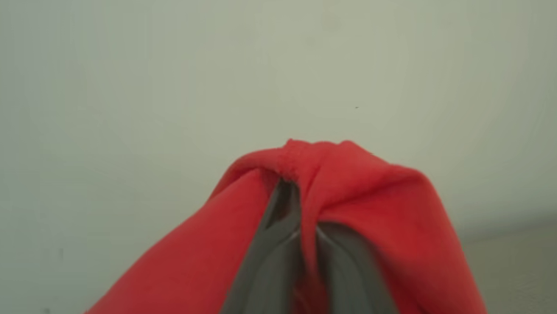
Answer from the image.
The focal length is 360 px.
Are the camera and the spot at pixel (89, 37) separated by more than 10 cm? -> yep
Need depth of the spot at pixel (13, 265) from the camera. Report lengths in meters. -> 0.439 m
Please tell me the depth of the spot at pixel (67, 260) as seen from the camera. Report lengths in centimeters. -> 45.2 cm
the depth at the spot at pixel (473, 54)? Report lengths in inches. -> 17.9 in
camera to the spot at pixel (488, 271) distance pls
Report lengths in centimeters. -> 41.8 cm
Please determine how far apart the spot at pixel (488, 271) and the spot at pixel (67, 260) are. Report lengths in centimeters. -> 52.0 cm
